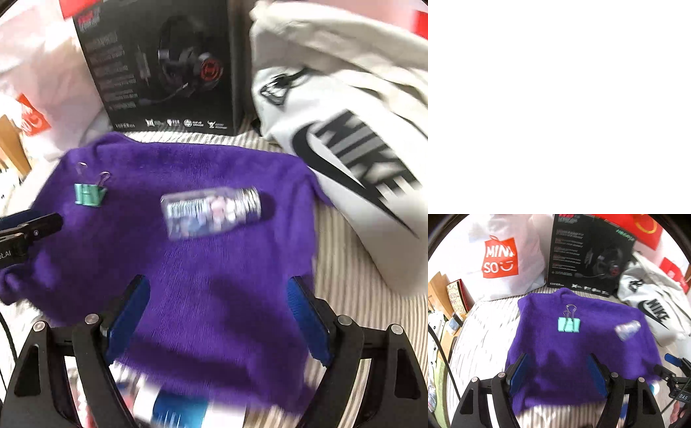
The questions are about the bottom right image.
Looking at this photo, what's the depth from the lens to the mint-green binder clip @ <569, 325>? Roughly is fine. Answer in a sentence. In this image, the depth of the mint-green binder clip @ <569, 325> is roughly 20 centimeters.
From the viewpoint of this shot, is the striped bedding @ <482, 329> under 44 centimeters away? yes
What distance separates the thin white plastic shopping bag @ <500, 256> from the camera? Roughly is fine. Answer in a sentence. From the look of it, the thin white plastic shopping bag @ <500, 256> is 12 centimeters from the camera.
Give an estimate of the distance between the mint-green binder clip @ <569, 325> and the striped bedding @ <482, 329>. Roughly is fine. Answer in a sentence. The distance separating the mint-green binder clip @ <569, 325> and the striped bedding @ <482, 329> is roughly 20 centimeters.
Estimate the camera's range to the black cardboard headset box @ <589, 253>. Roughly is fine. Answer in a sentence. The image puts the black cardboard headset box @ <589, 253> at a depth of 19 centimeters.
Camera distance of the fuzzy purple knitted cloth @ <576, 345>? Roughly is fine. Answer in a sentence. The range from the camera to the fuzzy purple knitted cloth @ <576, 345> is 19 centimeters.
